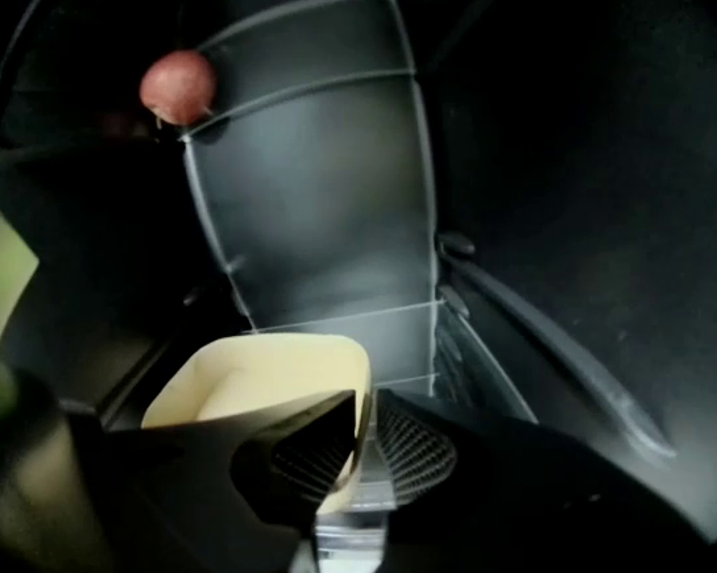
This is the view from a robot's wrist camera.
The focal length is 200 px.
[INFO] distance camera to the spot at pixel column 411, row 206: 21.1 cm.
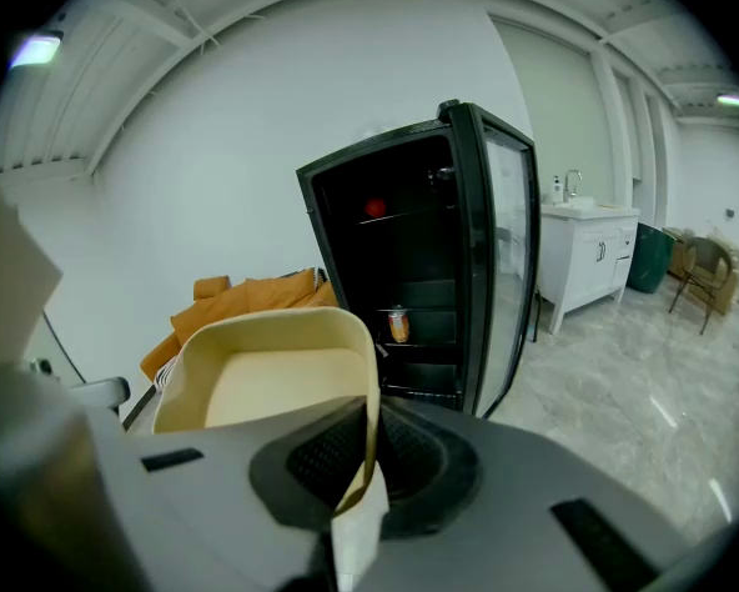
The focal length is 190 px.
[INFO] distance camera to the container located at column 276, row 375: 14.1 cm.
